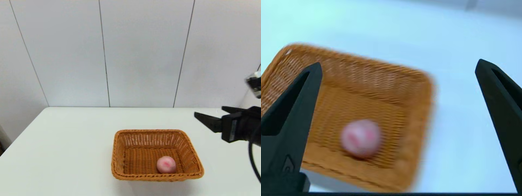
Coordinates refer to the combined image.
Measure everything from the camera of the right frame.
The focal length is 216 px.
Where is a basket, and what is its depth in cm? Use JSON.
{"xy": [337, 112], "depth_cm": 40.5}
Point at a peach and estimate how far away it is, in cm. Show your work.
Pixel: (361, 137)
Edges: (341, 141), (381, 136)
Size in pixels = sqrt((381 - 341)**2 + (141 - 136)**2) = 40 px
Physical size ~ 6.5 cm
Depth = focal length * physical size / size in pixels = 216 * 6.5 / 40 = 35.1 cm
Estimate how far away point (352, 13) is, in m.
0.554
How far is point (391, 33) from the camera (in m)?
0.507
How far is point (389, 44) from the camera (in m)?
0.490
